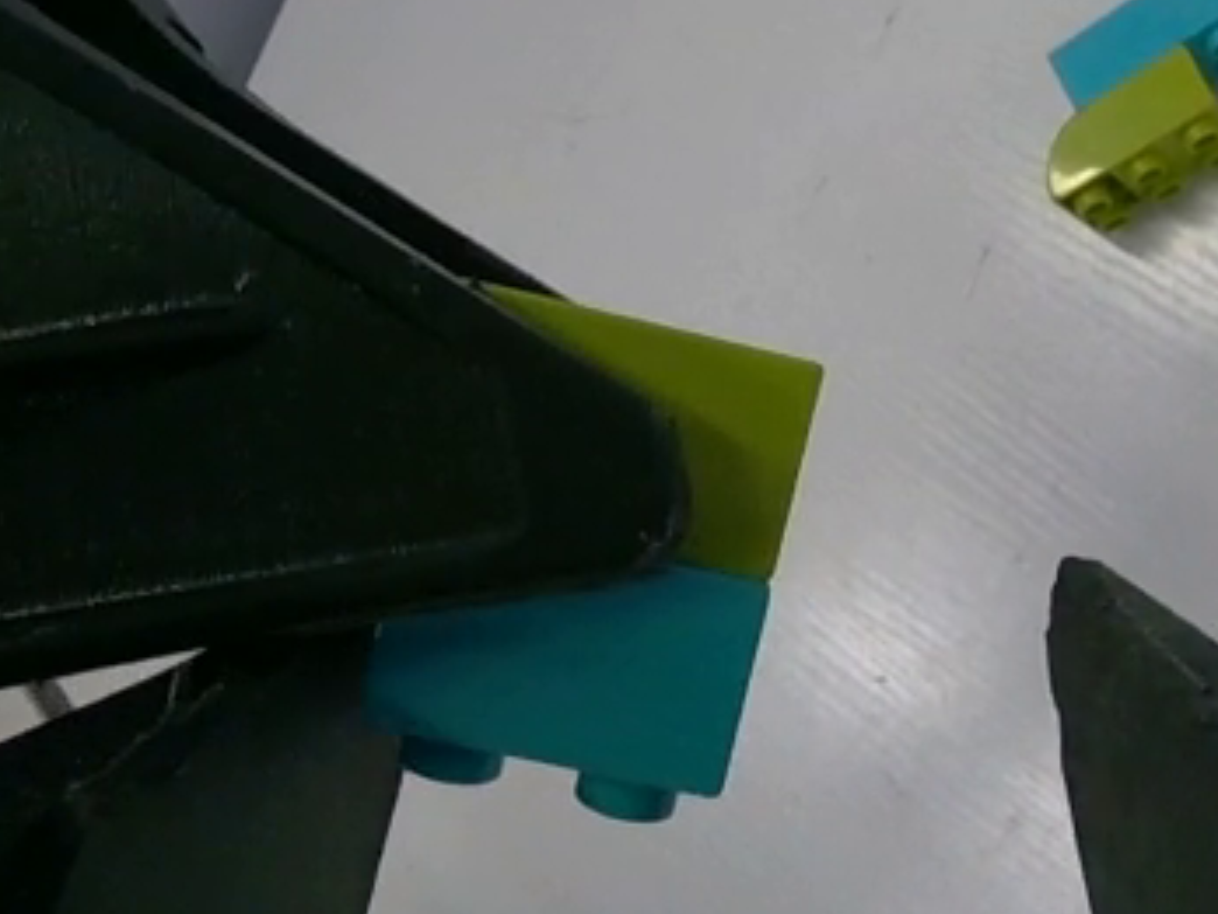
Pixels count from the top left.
the yellow-green lego at (x=1128, y=148) - width:
3.2 centimetres
object length the yellow-green lego at (x=1128, y=148):
4.7 centimetres
the yellow-green lego at (x=1128, y=148) depth:
34.9 centimetres
